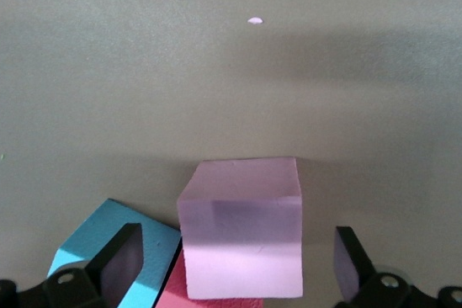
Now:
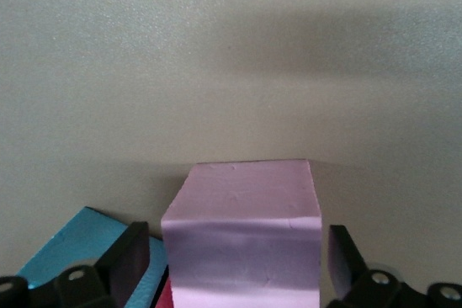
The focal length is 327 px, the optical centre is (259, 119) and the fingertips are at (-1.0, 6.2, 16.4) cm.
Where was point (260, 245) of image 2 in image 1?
[254, 220]
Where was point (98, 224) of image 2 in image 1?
[120, 213]
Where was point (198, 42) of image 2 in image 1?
[204, 61]
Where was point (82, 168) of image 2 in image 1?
[107, 166]
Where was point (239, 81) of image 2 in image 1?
[237, 92]
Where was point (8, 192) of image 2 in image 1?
[44, 186]
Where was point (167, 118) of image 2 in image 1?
[179, 123]
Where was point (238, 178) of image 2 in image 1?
[237, 171]
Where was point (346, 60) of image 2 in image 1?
[324, 75]
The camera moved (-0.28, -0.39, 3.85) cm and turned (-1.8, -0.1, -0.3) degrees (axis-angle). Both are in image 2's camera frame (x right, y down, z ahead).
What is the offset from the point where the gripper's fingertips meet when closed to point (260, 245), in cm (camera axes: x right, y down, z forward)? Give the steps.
Match in image 1: (254, 220)
Lens distortion: small
With the camera's turn undone = (254, 220) rotated by (1.8, 0.1, 0.3) degrees = (254, 209)
Parallax in y = 209 − 245 = -36 px
Pixels from centre = 209 − 119 = 90 px
Depth = (focal length × move down − pixels from centre × move ahead) / parallax = (327 × (-0.39) − 90 × 3.85) / (-36) = (-127.53 − 346.5) / (-36) = -474.03 / (-36) = 13.2 cm
Right of the camera = (x − centre x) × depth / focal length = (260 − 259) × 13.2 / 327 = 0.0 cm
Down from the camera = (y − centre y) × depth / focal length = (245 − 119) × 13.2 / 327 = 5.1 cm
Offset = (right, down, depth) − fingertips = (0.0, 5.1, 13.2) − (-1.0, 6.2, 16.4) = (1.0, -1.1, -3.2) cm
Is that point where the fingertips would close? maybe
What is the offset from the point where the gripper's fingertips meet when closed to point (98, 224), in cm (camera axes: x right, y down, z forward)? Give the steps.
Match in image 1: (120, 213)
Lens distortion: small
With the camera's turn undone = (120, 213) rotated by (1.8, 0.1, 0.3) degrees = (121, 201)
Parallax in x = 121 − 98 = 23 px
Pixels from centre = 121 − 259 = -138 px
Depth = (focal length × move right − pixels from centre × move ahead) / parallax = (327 × (-0.28) − (-138) × 3.85) / 23 = (-91.56 − (-531.3)) / 23 = 439.74 / 23 = 19.1 cm
Right of the camera = (x − centre x) × depth / focal length = (98 − 259) × 19.1 / 327 = -9.4 cm
Down from the camera = (y − centre y) × depth / focal length = (224 − 119) × 19.1 / 327 = 6.1 cm
Offset = (right, down, depth) − fingertips = (-9.4, 6.1, 19.1) − (-1.0, 6.2, 16.4) = (-8.4, -0.1, 2.7) cm
Is that point where the fingertips would close? no
